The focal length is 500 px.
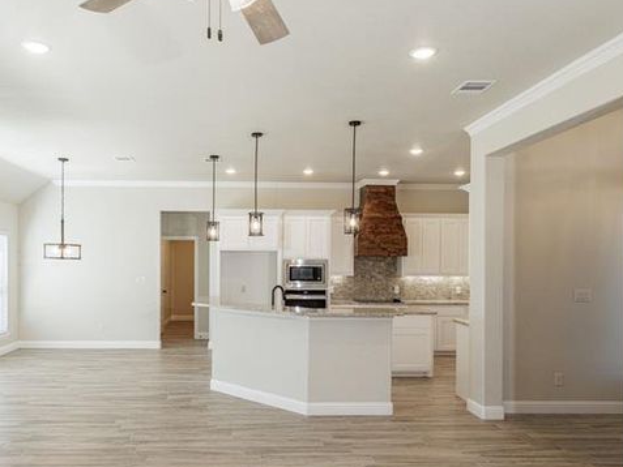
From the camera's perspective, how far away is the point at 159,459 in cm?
363

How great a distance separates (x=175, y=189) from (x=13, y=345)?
12.6 ft

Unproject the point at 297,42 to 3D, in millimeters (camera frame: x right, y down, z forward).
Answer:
(-112, -1189, 3236)

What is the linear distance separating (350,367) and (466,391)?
143 cm

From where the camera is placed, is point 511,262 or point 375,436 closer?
point 375,436

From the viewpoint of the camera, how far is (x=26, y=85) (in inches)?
152

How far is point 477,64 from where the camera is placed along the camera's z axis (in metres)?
3.70

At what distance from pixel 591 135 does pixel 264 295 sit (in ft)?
18.6

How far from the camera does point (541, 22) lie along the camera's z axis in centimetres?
311

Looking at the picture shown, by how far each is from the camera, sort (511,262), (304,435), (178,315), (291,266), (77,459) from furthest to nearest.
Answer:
1. (178,315)
2. (291,266)
3. (511,262)
4. (304,435)
5. (77,459)

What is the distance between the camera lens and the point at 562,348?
5.32 m

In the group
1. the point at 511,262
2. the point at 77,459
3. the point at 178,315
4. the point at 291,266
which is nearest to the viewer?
the point at 77,459

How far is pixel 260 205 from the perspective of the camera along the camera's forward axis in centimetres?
875

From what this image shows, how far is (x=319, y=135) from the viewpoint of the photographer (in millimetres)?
5607

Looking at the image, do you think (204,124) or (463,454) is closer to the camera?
(463,454)

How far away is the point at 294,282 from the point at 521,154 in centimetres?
388

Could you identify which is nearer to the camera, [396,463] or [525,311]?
[396,463]

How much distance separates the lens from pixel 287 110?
4660 mm

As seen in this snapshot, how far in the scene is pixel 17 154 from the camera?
629cm

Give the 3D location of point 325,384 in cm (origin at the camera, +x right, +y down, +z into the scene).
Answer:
(12, 155, 499)

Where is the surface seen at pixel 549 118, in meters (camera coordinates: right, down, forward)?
(1.80, -0.87, 4.11)

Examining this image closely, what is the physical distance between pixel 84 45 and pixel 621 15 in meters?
3.17

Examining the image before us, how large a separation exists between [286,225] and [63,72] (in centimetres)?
487
